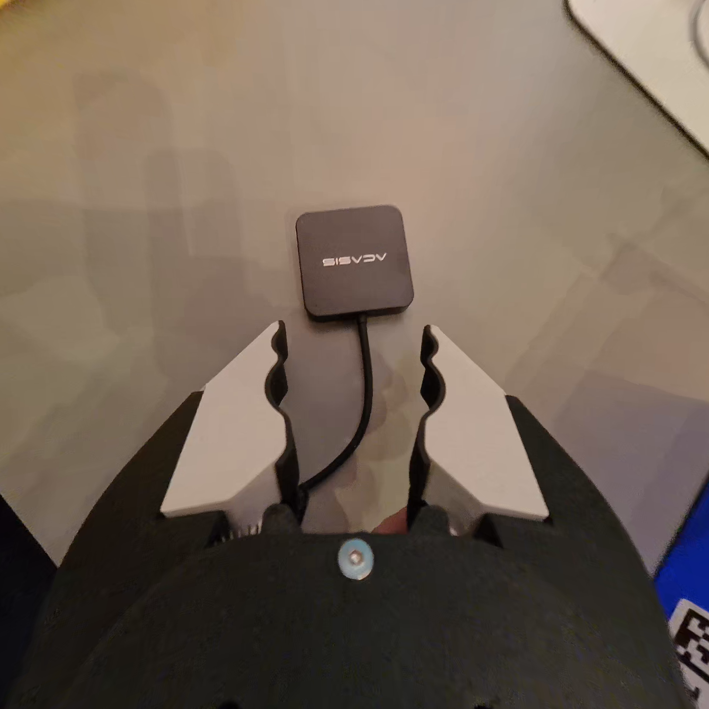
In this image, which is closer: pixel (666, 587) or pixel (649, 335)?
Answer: pixel (666, 587)
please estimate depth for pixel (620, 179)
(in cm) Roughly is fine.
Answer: 19
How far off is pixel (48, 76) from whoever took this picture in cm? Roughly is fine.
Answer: 18
